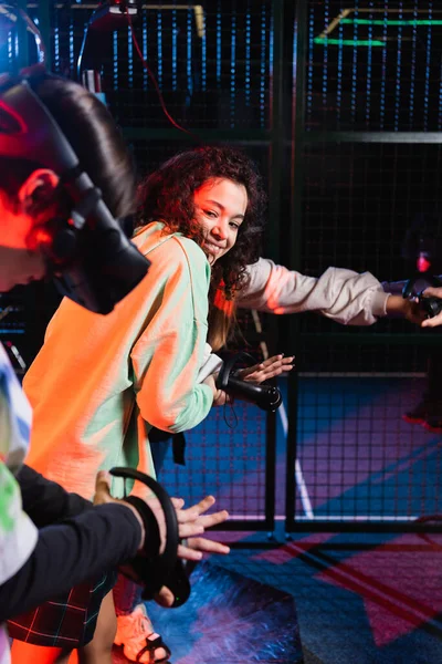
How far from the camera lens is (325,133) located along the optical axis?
3.73 m

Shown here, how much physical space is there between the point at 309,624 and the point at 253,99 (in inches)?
232

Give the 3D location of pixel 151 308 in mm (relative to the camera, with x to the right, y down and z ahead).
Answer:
(-186, -64, 1920)

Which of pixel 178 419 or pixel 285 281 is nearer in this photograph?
pixel 178 419

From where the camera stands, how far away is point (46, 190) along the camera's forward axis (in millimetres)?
1136

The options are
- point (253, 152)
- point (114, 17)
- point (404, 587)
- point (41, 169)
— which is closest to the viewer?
point (41, 169)

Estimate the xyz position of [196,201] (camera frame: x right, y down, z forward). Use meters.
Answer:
(-0.08, -0.42, 2.31)

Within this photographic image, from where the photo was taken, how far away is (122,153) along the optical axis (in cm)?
128

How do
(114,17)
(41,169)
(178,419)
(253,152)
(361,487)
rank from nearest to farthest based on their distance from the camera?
(41,169) < (178,419) < (114,17) < (361,487) < (253,152)

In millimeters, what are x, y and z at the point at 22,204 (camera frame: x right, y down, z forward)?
(-315, -203, 1135)

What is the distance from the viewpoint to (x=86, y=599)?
2.00 meters

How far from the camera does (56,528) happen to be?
3.84ft

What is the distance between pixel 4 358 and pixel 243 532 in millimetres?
3322

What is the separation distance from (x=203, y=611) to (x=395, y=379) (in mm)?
6089

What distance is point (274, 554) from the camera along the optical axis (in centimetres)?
394

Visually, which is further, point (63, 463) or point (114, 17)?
point (114, 17)

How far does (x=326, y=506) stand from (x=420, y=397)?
3654 mm

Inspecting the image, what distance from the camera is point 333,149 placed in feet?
30.5

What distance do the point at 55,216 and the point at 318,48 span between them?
6657 mm

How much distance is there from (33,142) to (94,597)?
1385 millimetres

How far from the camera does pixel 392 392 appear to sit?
8039 millimetres

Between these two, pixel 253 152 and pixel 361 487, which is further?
pixel 253 152

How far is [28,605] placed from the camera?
1.12 m
